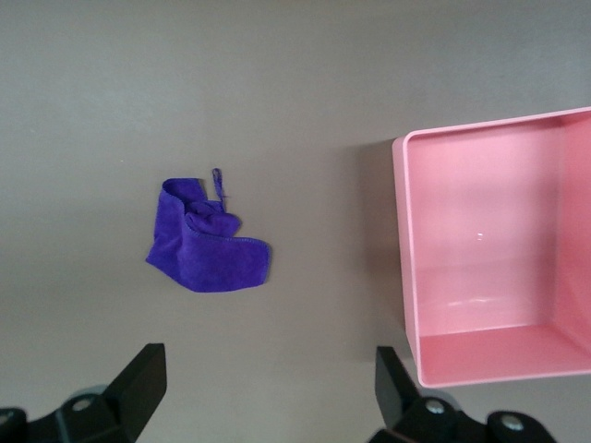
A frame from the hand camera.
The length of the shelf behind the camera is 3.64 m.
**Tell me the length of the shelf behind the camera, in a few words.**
3.64 m

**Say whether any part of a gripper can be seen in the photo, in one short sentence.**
Yes, parts of a gripper can be seen.

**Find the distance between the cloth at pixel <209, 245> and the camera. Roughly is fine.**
19 inches

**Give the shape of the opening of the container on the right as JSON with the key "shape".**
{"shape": "rectangular"}

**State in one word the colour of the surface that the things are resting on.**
Grey

